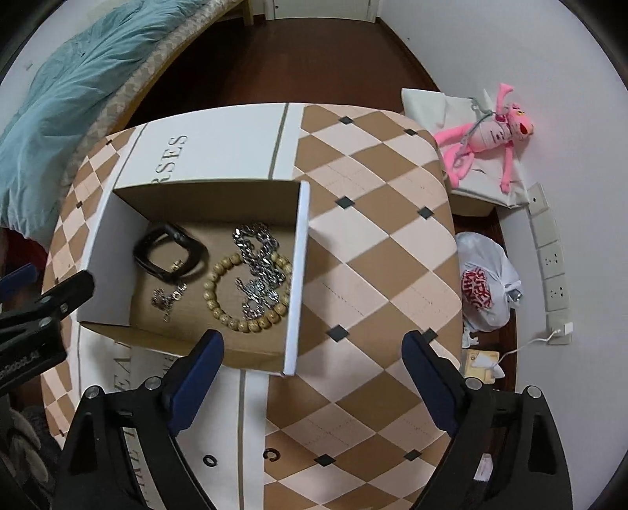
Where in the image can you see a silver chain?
[255, 251]

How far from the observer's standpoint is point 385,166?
239 mm

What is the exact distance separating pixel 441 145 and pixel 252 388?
70.1cm

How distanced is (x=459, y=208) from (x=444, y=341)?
56.5 centimetres

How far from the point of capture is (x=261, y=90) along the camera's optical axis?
88.8cm

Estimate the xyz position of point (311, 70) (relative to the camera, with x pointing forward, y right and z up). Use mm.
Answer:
(940, -1, 1013)

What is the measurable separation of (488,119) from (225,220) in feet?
2.472

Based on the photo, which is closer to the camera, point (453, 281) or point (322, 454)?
point (322, 454)

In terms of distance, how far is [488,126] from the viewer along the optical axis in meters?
0.468

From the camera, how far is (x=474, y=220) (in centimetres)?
67.1

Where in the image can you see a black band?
(169,251)

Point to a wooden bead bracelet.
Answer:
[216, 308]

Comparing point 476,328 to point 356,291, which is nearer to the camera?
point 356,291

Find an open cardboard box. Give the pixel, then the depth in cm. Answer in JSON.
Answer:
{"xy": [300, 275], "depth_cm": 13.5}

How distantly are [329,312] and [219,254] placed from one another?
11.2 centimetres

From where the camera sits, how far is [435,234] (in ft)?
0.718

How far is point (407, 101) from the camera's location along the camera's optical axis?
613mm

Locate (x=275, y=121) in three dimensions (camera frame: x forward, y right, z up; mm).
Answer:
(256, -44, 179)

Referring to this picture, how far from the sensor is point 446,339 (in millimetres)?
193

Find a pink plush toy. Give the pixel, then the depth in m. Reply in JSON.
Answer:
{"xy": [491, 133], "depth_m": 0.469}

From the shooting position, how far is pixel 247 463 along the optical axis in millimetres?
162

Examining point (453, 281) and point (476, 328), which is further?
point (476, 328)

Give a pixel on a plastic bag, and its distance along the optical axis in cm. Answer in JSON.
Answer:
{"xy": [487, 290], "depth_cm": 46.5}
